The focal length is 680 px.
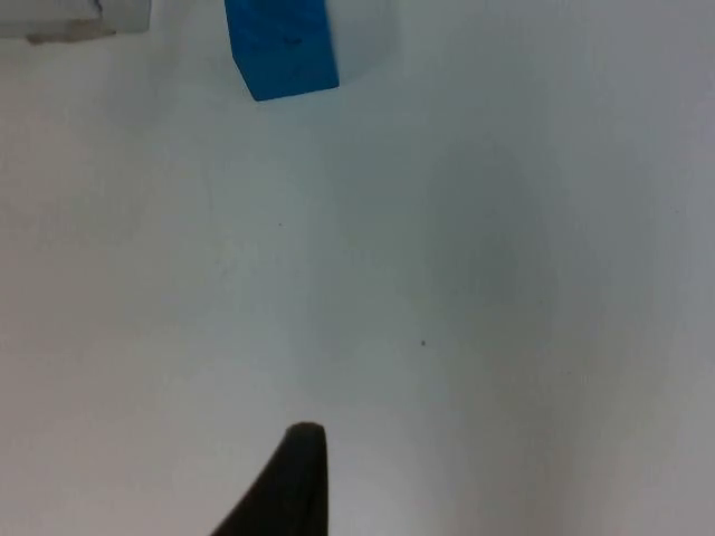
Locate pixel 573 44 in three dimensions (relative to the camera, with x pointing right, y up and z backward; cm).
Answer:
(12.0, 13.5, -38.1)

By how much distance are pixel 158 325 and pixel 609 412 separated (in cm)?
23.6

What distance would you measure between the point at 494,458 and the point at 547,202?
13.7 cm

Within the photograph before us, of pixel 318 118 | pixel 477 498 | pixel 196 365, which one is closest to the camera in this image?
pixel 477 498

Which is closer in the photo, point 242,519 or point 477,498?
point 242,519

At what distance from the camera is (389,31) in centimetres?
39.0

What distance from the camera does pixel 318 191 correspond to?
374 mm

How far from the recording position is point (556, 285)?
35.4 cm

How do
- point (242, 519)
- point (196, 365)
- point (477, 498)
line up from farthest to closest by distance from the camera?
point (196, 365)
point (477, 498)
point (242, 519)

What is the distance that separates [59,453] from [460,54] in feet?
0.999

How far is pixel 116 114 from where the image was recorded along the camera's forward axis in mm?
392

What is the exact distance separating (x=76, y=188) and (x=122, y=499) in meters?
0.172

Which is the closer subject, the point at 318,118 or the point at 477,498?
the point at 477,498

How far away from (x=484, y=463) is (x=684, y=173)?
0.185m

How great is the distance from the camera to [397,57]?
38.7cm

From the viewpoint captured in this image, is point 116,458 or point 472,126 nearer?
point 116,458

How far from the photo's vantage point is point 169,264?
37.1 cm

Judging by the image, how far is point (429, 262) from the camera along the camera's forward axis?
361 mm

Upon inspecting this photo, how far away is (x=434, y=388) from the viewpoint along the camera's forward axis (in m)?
0.348

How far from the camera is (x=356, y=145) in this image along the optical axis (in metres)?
0.378

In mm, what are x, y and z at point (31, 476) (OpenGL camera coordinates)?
(-167, -97, -353)

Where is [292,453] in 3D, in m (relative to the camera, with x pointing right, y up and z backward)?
(-0.010, -0.025, -0.103)

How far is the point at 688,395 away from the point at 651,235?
0.273 feet
